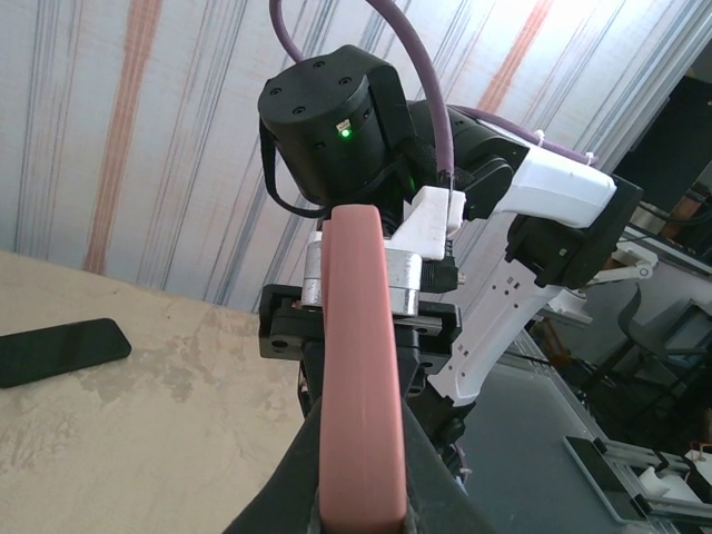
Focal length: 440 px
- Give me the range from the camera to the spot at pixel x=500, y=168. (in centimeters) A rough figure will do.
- Around 27 cm.
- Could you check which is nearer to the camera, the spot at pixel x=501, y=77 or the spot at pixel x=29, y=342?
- The spot at pixel x=29, y=342.
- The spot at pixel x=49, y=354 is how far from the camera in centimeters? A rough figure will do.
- Around 52 cm.
